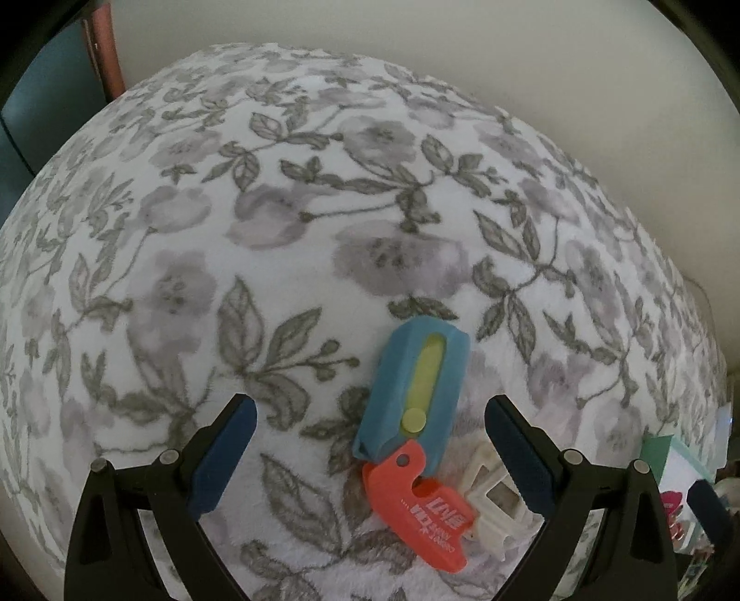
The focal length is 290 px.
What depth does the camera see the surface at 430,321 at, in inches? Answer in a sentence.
Looking through the camera, the surface at 430,321 is about 5.0 inches away.

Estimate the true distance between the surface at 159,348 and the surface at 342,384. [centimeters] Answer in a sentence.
The segment joining the surface at 159,348 and the surface at 342,384 has a length of 9.9 centimeters.

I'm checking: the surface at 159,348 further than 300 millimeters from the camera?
No.

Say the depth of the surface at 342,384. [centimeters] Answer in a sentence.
The range from the camera to the surface at 342,384 is 12.8 centimeters.

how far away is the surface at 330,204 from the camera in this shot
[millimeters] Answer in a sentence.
The depth of the surface at 330,204 is 162 millimeters.

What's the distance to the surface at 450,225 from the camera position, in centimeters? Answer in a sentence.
The camera sees the surface at 450,225 at a depth of 16.8 centimeters.

